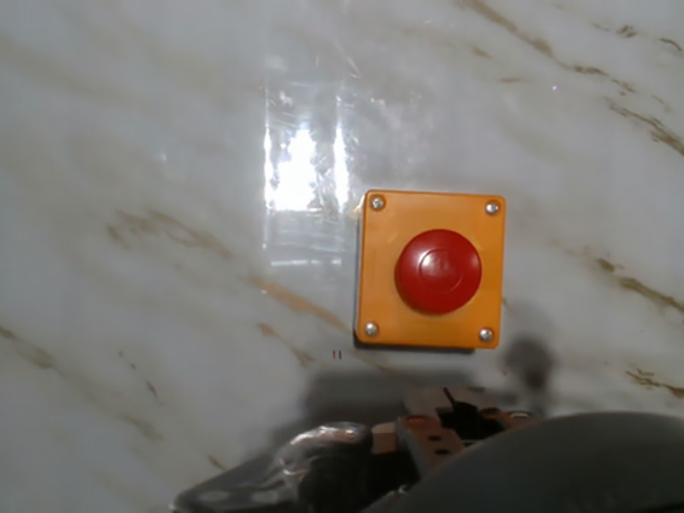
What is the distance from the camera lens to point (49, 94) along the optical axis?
1.274 feet

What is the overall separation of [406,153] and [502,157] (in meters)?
0.058

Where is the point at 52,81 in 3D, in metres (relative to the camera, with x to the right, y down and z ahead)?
(-0.174, -0.105, 0.388)

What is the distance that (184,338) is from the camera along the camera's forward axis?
0.388 m

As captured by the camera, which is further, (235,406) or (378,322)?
(235,406)

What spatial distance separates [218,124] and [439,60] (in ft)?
0.458

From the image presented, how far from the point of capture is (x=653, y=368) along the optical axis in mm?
397

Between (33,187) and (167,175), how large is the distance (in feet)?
0.262

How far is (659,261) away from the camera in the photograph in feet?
1.301

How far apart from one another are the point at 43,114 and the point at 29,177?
0.127 feet

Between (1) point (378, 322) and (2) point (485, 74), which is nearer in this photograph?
(1) point (378, 322)

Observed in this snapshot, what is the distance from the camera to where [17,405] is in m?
0.385

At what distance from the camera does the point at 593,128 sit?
39.6cm

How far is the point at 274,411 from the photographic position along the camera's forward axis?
1.278ft

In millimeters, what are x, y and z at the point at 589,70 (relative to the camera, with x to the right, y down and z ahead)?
(150, -113, 396)

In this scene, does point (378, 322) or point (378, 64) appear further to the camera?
point (378, 64)

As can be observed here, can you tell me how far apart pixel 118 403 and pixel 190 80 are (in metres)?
0.200

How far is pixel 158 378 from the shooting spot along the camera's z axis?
1.272ft

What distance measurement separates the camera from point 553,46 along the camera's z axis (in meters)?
0.396

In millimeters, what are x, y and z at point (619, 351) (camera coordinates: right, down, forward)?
(169, 58, 396)

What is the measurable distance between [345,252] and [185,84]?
140 mm
